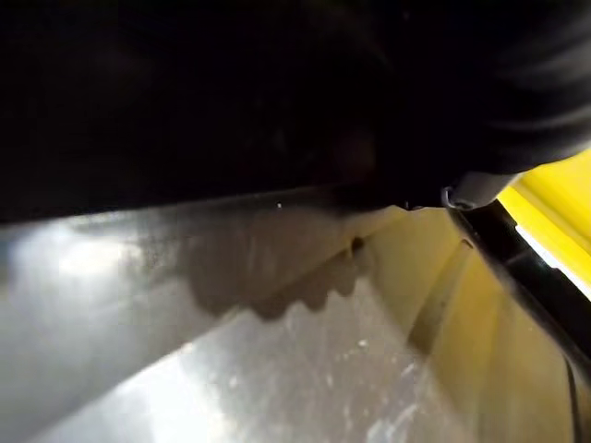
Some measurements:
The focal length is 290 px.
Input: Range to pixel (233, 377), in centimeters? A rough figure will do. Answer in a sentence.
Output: The z-distance from the camera to pixel (233, 377) is 4 cm.
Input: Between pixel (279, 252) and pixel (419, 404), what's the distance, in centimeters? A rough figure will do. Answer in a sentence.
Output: The distance separating pixel (279, 252) and pixel (419, 404) is roughly 5 cm.
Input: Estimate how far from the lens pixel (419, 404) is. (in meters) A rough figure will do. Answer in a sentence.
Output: Seen from the camera, pixel (419, 404) lies at a depth of 0.07 m.
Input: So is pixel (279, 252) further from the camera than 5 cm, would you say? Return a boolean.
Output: true
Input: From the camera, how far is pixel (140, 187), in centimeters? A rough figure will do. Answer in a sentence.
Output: The camera is separated from pixel (140, 187) by 4 cm.
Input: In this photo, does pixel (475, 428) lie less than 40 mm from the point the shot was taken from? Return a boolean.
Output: false
